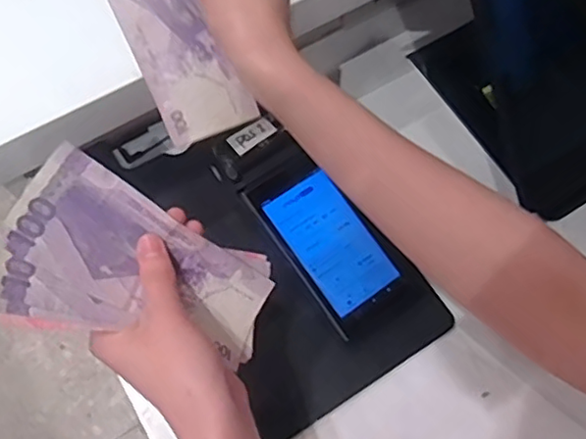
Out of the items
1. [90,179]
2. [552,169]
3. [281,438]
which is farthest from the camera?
[552,169]

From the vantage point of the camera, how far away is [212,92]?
40.8 cm

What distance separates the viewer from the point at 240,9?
0.369 metres

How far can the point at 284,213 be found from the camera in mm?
510

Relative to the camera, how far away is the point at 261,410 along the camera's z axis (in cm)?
48.0

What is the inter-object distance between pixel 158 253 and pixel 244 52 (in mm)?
130

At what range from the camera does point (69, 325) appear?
32.6 centimetres

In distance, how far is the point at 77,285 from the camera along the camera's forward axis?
0.338 metres

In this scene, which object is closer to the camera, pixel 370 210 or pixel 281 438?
pixel 370 210

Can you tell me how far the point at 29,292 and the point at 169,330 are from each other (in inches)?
2.89

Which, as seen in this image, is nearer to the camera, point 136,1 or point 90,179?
point 90,179

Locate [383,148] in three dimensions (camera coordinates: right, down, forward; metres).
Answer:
(0.055, -0.043, 0.368)

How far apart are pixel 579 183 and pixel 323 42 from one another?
0.939 feet

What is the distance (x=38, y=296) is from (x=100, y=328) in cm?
3.6

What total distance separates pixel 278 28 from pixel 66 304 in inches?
7.89

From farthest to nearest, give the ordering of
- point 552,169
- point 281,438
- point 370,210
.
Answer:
point 552,169 → point 281,438 → point 370,210

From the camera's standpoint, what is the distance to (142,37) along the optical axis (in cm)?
39.6

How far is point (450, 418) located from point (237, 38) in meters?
0.332

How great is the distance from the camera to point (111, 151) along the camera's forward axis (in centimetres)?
57.2

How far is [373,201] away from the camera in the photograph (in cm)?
38.0

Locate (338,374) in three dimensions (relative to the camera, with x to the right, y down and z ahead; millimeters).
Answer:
(36, 125, 491)

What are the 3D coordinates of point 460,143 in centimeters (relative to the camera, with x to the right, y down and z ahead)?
(16.2, -7.3, 58.5)

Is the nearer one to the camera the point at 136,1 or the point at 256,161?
the point at 136,1
